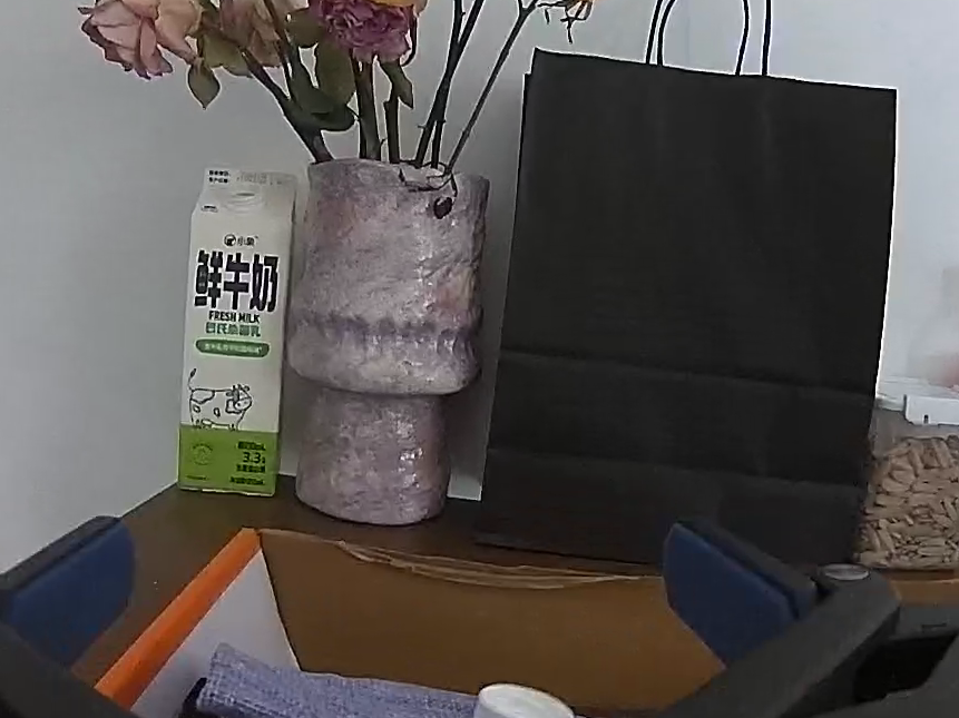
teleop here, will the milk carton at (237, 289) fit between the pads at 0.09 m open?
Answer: yes
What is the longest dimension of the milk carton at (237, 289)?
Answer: Around 0.230 m, longest side.
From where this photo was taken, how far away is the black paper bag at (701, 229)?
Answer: Depth: 0.503 m.
